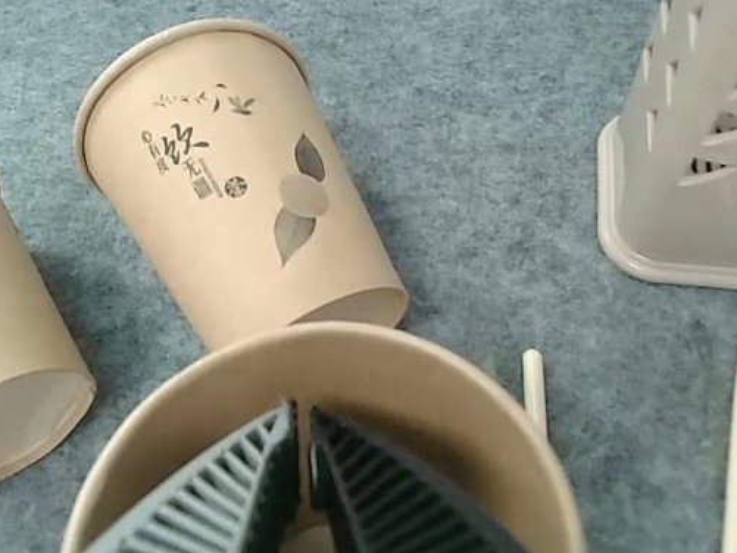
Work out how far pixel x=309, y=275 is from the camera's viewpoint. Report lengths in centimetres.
15.8 centimetres
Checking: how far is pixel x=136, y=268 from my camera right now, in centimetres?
23.1 centimetres
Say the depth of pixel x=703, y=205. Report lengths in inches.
7.4 inches
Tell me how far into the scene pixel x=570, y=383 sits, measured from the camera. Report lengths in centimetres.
20.1 centimetres
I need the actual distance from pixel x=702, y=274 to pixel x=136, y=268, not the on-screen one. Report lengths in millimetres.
187 millimetres
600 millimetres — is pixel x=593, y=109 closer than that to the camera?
yes
